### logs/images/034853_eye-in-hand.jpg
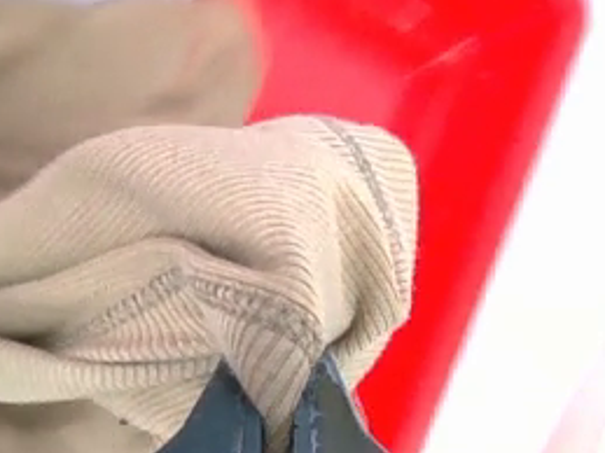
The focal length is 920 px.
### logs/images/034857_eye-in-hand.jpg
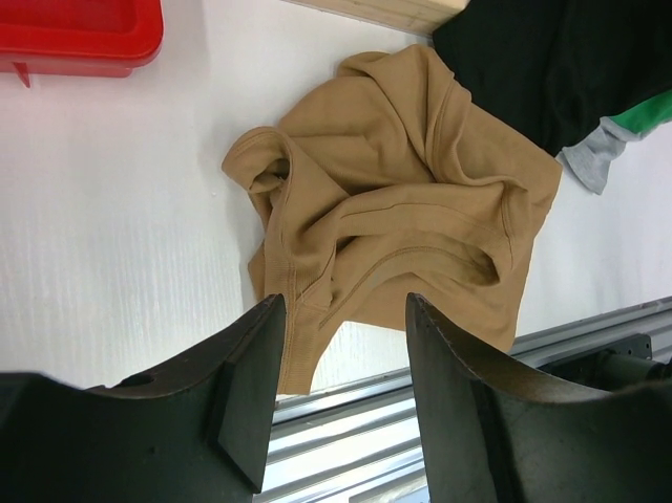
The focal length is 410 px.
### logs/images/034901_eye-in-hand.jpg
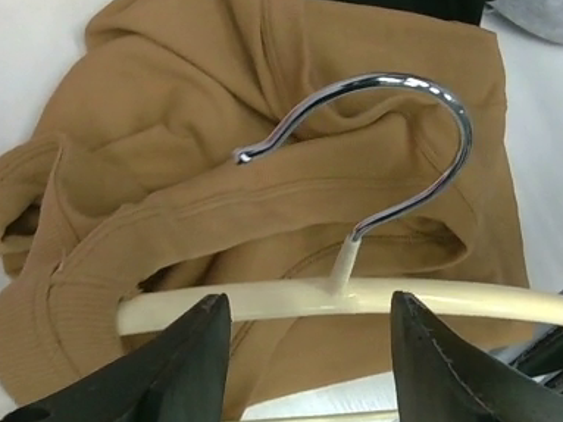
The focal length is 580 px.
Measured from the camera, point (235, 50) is 30.9 centimeters away.
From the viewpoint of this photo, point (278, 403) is 31.0 centimeters away.
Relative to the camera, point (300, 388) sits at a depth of 30.8 centimeters.
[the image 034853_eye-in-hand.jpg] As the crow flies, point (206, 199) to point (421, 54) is 27.4 centimeters.
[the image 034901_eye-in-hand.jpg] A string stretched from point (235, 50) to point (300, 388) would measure 18.4 centimeters.
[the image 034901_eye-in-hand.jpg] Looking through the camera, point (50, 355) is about 17.8 centimeters away.
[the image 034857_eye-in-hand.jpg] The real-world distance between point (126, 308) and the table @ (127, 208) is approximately 6.8 centimeters.
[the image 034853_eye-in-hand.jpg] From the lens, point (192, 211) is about 14.6 centimeters away.
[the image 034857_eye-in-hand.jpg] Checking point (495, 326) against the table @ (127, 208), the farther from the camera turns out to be point (495, 326).
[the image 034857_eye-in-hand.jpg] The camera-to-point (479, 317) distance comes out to 40.3 centimeters.
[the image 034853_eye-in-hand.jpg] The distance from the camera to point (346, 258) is 14.7 centimeters.
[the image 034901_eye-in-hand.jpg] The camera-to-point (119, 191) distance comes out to 27.5 centimeters.
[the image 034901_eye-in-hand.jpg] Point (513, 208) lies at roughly 38.6 centimeters from the camera.
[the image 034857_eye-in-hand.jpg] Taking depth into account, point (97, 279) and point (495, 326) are 35.3 centimeters apart.
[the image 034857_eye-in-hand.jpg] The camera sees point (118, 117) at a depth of 27.7 centimeters.
